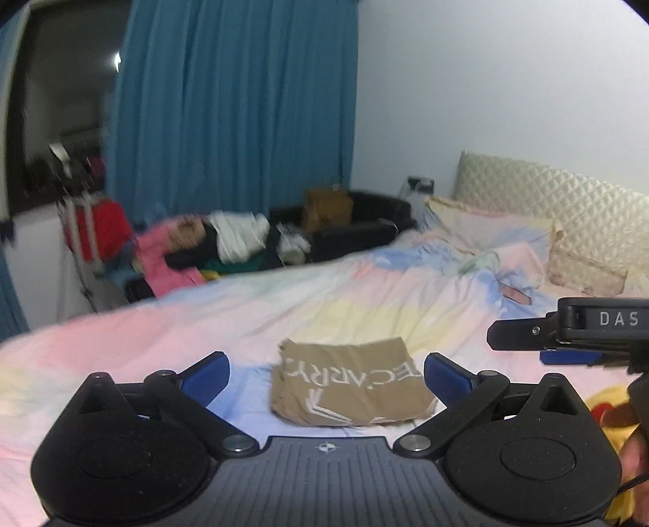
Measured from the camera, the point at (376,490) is 0.05 meters away.
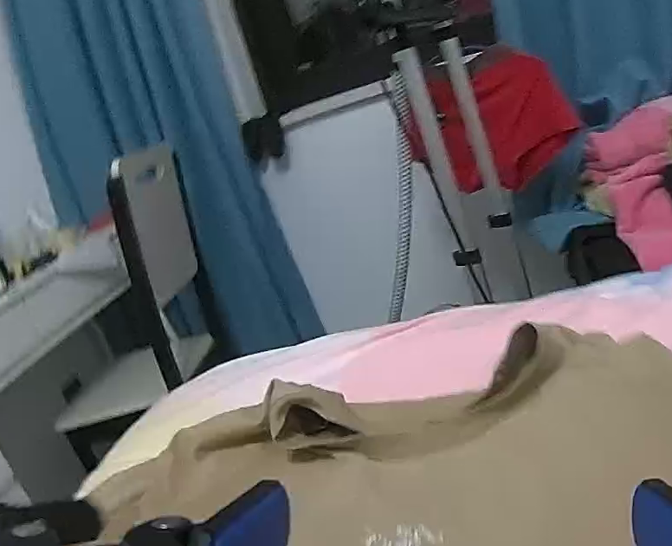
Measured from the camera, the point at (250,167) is 1.84 meters away.
